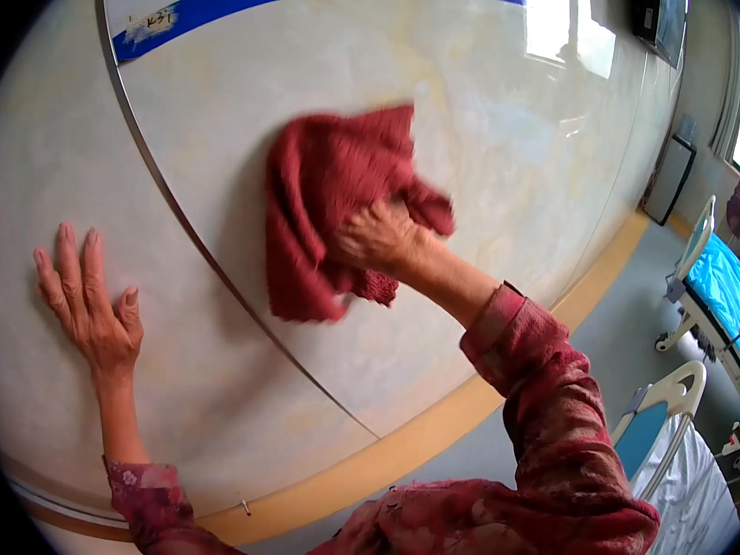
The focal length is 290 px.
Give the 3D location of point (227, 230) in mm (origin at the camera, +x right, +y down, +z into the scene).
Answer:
(-121, -39, 216)

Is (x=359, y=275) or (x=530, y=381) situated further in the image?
(x=359, y=275)

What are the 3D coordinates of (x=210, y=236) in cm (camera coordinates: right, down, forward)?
(-13.4, -3.3, 21.0)

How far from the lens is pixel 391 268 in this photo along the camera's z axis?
26.5 cm

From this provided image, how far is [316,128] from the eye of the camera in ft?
0.586

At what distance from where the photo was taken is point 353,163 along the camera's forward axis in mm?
206

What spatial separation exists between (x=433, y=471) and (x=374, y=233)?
1.200 metres

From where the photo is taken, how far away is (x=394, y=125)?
20.2cm

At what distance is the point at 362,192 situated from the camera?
221 mm

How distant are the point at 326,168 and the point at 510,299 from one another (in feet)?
0.674

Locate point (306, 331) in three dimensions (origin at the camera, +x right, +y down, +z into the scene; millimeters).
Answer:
(-79, 67, 346)

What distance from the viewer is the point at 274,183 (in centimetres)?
18.9

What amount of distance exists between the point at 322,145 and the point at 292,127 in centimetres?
2.6

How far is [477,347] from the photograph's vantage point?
0.911 ft

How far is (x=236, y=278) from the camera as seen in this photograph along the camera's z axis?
25.1 cm

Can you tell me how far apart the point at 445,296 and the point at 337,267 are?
0.387ft

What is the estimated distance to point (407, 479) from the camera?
3.278 ft

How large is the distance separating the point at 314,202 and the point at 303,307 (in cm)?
9.1

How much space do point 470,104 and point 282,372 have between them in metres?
0.413
